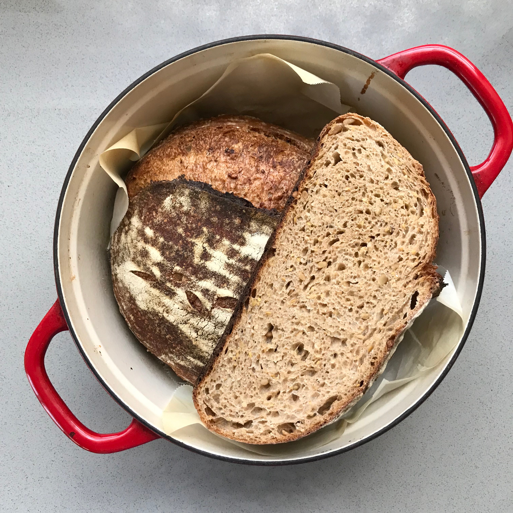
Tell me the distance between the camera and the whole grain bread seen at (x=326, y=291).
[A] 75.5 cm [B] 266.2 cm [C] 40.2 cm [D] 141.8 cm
[C]
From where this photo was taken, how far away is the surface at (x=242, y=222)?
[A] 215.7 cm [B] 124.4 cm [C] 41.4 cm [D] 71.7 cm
[C]
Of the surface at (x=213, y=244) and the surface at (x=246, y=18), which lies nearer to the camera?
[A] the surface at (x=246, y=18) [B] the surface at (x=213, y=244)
[B]
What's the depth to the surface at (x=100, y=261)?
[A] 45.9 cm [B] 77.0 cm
[A]
